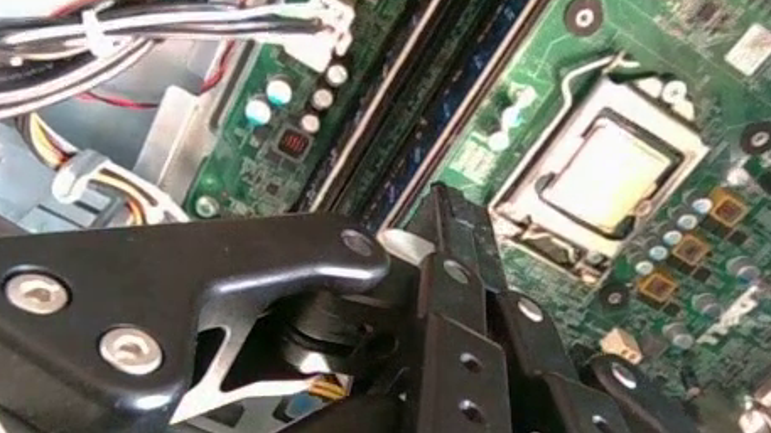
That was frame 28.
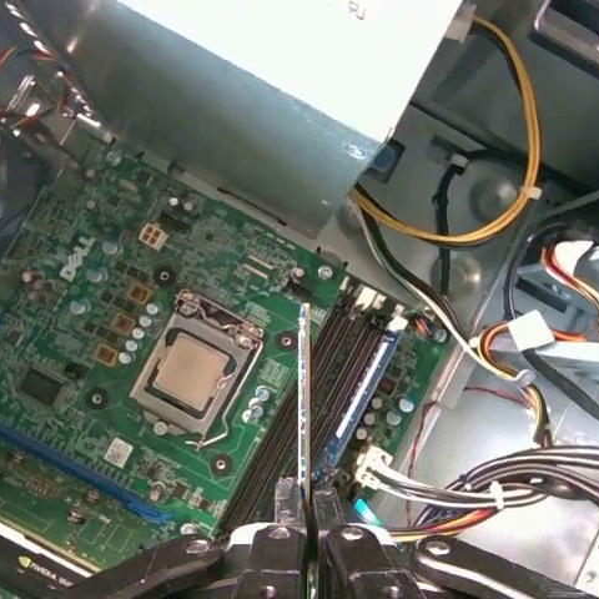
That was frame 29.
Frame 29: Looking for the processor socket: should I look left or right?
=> Left
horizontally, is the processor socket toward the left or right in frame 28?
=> Right
